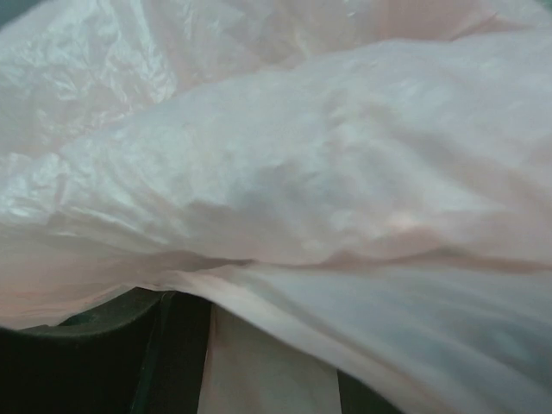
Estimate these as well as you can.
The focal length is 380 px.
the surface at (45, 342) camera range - 3.3 centimetres.
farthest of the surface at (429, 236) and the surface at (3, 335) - The surface at (429, 236).
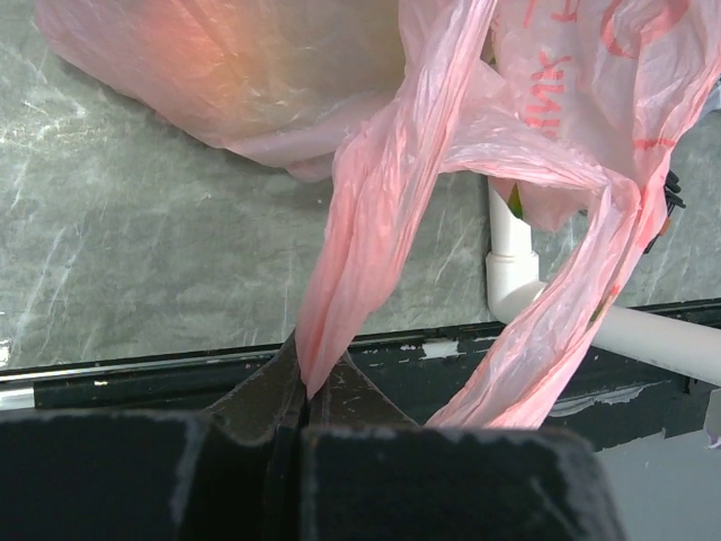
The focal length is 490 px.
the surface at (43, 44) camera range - 20.3 centimetres.
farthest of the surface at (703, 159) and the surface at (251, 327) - The surface at (703, 159).
